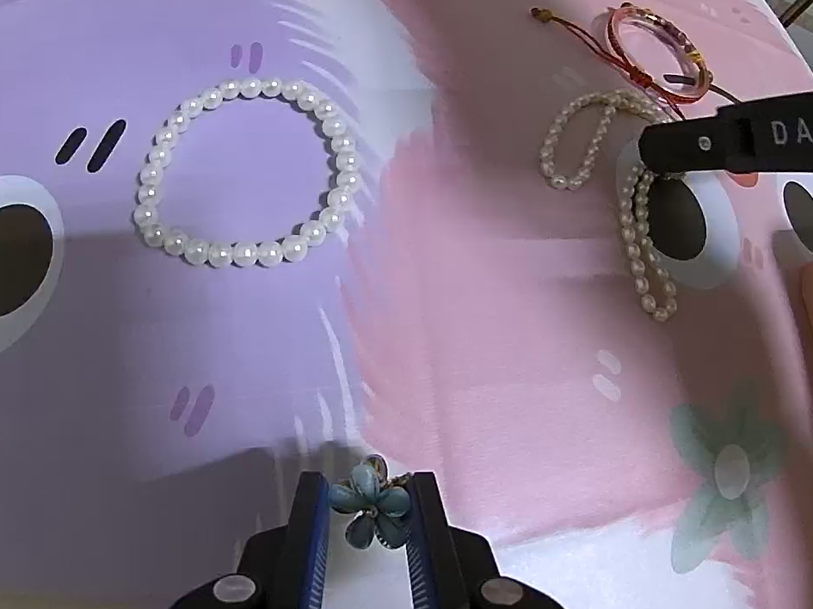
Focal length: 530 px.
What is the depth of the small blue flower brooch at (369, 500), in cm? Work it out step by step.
Real span ≈ 2.2 cm
Opposite edges: (369, 455), (369, 544)
Span in pixels = 544 − 455 = 89 px
Distance = focal length × real span / span in pixels = 530 × 2.2 / 89 = 13.1 cm
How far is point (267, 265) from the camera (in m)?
0.15
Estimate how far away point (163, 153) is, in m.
0.16
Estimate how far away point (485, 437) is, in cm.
15.3
